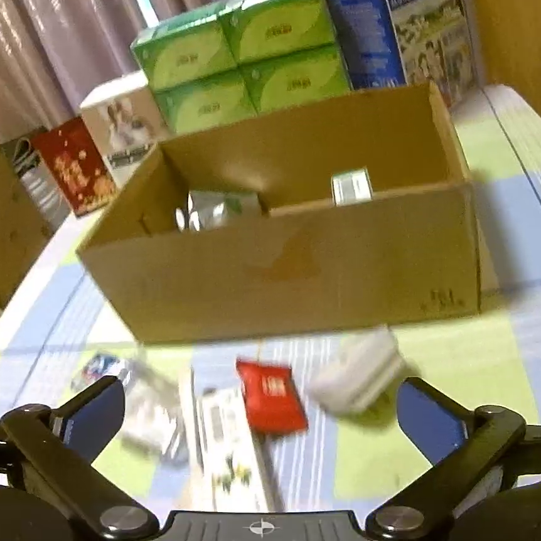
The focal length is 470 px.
Someone mistakenly called the smaller of these two the bigger one. Which did they call bigger, the red sachet at 274,410 or the brown cardboard box at 312,265?
the red sachet

Suppose the length of the brown cardboard box at 312,265 minus the length of the red sachet at 274,410 came out below zero. Must something have gone wrong?
yes

